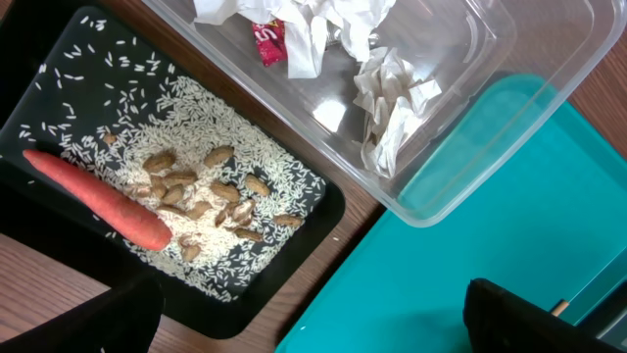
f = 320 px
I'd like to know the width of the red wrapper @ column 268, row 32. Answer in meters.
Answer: Approx. 0.020 m
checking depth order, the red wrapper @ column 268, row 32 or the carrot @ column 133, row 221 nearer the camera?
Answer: The red wrapper
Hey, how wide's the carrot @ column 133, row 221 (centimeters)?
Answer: Approx. 2.3 cm
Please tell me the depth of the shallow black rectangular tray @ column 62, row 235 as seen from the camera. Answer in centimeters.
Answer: Approx. 27.1 cm
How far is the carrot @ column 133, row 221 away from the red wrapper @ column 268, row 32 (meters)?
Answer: Approx. 0.190 m
